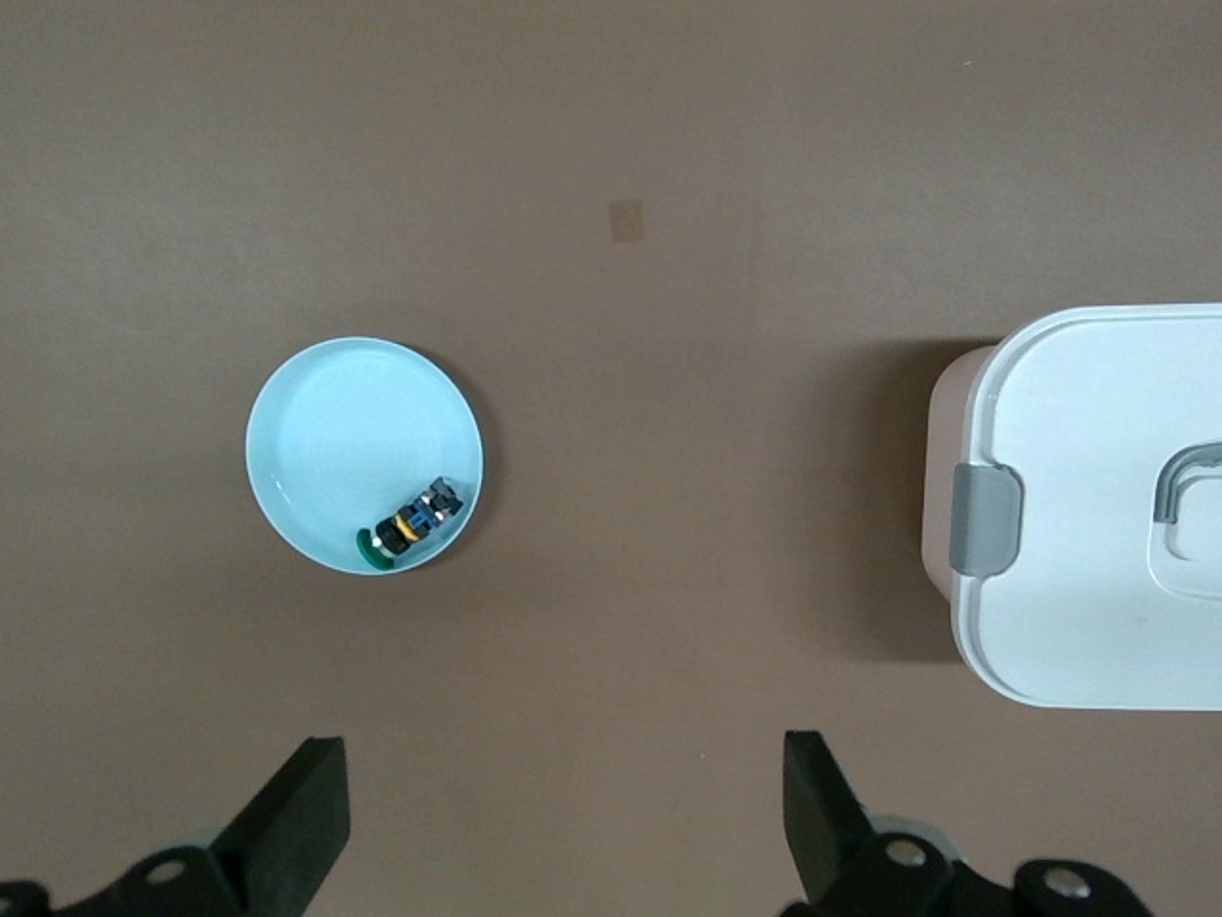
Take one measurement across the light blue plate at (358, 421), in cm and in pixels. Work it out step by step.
True size ≈ 18.3 cm
Edges: (364, 339), (364, 574)
Apparent size = 574 - 339 = 235 px
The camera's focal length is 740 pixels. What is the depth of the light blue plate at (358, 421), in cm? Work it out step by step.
Distance = focal length * true size / apparent size = 740 * 18.3 / 235 = 57.6 cm
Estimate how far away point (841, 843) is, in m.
0.113
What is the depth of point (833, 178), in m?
0.540
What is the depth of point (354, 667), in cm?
61.7
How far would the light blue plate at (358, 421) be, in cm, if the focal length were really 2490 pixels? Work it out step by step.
Distance = focal length * true size / apparent size = 2490 * 18.3 / 235 = 193.9 cm
